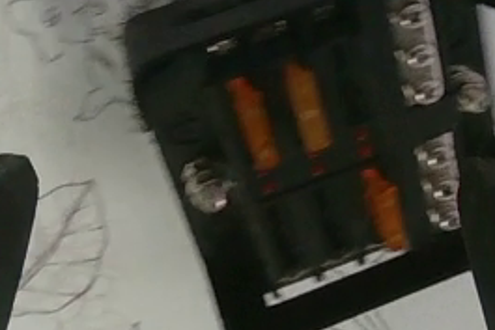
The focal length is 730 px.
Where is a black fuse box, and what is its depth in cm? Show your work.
Pixel: (312, 94)
Endpoints: (177, 191), (487, 85)
Span in the image = √((487 − 177)² + (191 − 85)²) = 328 px
True span ≈ 8.0 cm
Depth = focal length × true span ÷ span in the image = 730 × 8.0 ÷ 328 = 17.8 cm
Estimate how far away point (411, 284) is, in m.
0.19
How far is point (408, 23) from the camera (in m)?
0.16
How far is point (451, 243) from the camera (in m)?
0.19
